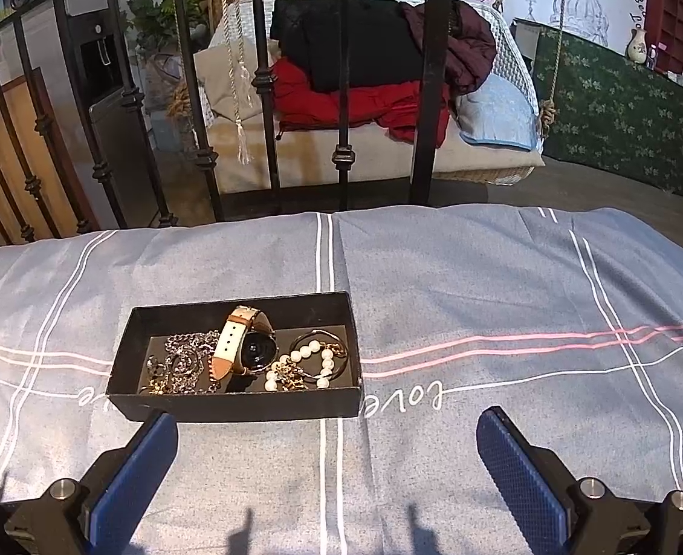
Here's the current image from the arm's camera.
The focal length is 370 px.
Depth of the black jewelry box at (133, 348) from the viewer, in inches? Just the number. 11.4
Find the distance between the blue-grey checked sheet at (508, 288) and the camera. Answer in inches. Just the number. 13.8
Please report how much more distance separates the camera from the point at (61, 193) than from the point at (474, 293). Answer in inches. Just the number. 11.6
I need to know which is nearer the camera, the point at (334, 205) or the point at (227, 272). point at (227, 272)
Looking from the camera, how much further away is the point at (171, 332) than the point at (440, 403), in inches? Just the number. 2.3
Find the depth of the point at (311, 230). Answer in inches. Just the number. 16.7
What's the length of the vector from the black jewelry box at (133, 348) to the blue-grey checked sheet at (508, 288), in inches? Just the number. 14.3
From the point at (227, 272), how far is the point at (61, 193), in inches? Just the number. 23.4
